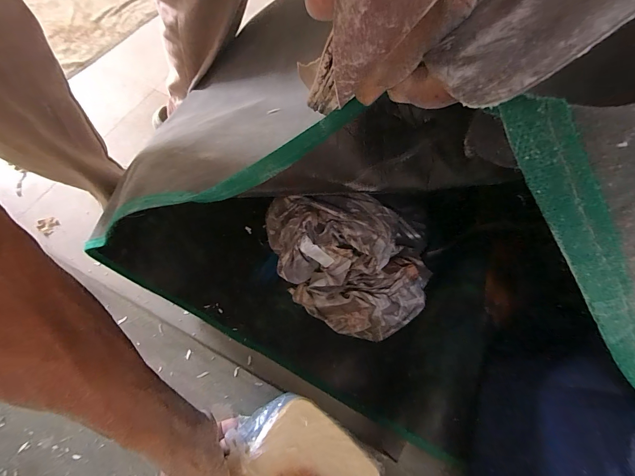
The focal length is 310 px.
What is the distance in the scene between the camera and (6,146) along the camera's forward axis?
0.294 m

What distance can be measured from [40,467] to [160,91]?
74.3cm

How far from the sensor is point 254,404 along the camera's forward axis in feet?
1.431

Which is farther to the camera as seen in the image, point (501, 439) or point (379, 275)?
point (379, 275)

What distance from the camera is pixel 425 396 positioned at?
482 mm

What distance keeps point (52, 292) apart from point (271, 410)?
0.265m

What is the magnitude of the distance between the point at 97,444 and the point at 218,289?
262 mm

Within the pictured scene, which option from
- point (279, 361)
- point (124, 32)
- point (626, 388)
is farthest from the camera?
point (124, 32)

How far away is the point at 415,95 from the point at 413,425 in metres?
0.485

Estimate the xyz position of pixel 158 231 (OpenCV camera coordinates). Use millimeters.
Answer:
(-284, -12, 557)

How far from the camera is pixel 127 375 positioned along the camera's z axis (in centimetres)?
23.9

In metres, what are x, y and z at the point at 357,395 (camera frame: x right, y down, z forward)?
(0.067, 0.262, 0.520)

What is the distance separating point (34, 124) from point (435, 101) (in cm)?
36.1

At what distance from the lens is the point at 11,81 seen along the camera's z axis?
0.870 feet

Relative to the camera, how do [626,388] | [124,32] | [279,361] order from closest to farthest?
[626,388] < [279,361] < [124,32]

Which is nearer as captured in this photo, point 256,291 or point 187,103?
point 187,103

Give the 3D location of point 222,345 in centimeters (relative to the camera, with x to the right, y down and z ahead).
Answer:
(-16.6, 18.7, 54.6)

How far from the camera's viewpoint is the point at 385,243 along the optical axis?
0.482m

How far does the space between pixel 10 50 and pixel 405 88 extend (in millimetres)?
325

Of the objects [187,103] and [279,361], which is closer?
[187,103]

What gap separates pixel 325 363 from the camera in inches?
21.69

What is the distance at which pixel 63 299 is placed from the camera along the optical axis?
0.211 meters

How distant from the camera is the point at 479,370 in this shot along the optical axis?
45.2cm
